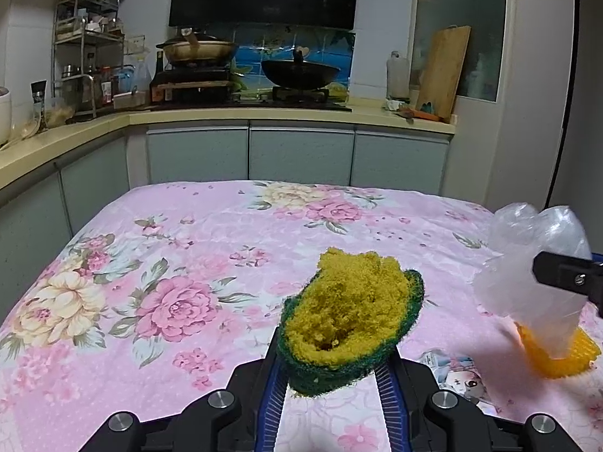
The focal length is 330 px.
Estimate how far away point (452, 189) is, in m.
1.182
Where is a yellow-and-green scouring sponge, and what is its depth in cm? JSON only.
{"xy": [360, 303], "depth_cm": 8.9}
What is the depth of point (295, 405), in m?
0.195
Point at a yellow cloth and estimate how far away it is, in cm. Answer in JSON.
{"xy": [582, 350], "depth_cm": 21.4}
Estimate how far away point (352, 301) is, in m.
0.089
